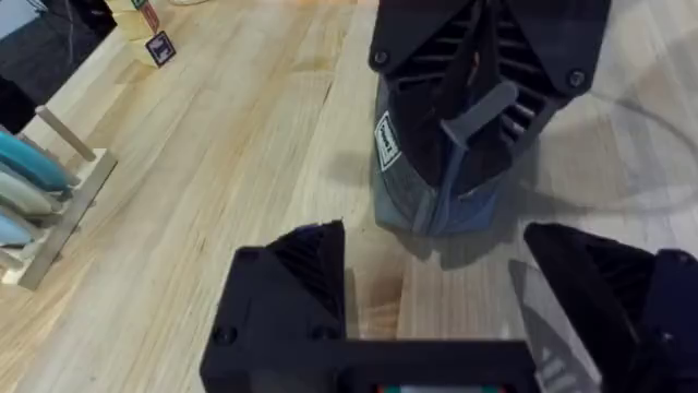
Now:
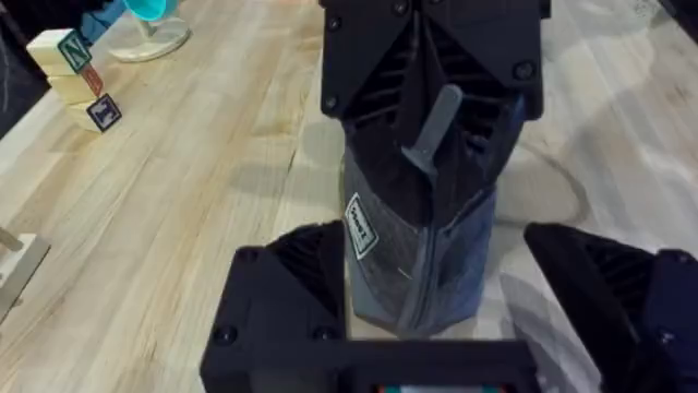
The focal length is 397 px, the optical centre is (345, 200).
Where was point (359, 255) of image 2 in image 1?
[383, 167]
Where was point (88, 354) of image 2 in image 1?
[150, 244]
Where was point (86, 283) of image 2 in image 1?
[147, 190]
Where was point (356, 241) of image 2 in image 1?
[381, 155]
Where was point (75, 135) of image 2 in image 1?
[136, 70]
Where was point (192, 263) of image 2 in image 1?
[235, 178]
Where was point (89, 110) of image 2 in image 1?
[148, 45]
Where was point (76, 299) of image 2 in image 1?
[139, 203]
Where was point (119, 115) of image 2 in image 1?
[173, 51]
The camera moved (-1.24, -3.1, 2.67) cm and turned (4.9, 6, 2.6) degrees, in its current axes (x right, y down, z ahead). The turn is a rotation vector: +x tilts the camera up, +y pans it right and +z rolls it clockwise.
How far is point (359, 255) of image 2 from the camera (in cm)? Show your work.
Same point in image 1: (383, 167)
Lens distortion: small
Corrected for the turn = (383, 167) rotated by (-4.9, -6, -2.6) degrees = (340, 200)
Disparity in y = 200 − 255 = -55 px
Pixels from centre = 200 − 200 = 0 px
Depth = (focal length × move down − pixels from centre × move ahead) ÷ disparity = (397 × (-3.1) − 0 × 2.67) ÷ (-55) = (-1230.7 − 0) ÷ (-55) = -1230.7 ÷ (-55) = 22.4 cm
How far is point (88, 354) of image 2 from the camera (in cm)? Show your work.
Same point in image 1: (150, 244)
Lens distortion: small
Corrected for the turn = (150, 244) rotated by (-4.9, -6, -2.6) degrees = (95, 293)
Disparity in y = 293 − 354 = -61 px
Pixels from centre = 293 − 200 = 93 px
Depth = (focal length × move down − pixels from centre × move ahead) ÷ disparity = (397 × (-3.1) − 93 × 2.67) ÷ (-61) = (-1230.7 − 248.31) ÷ (-61) = -1479.01 ÷ (-61) = 24.2 cm
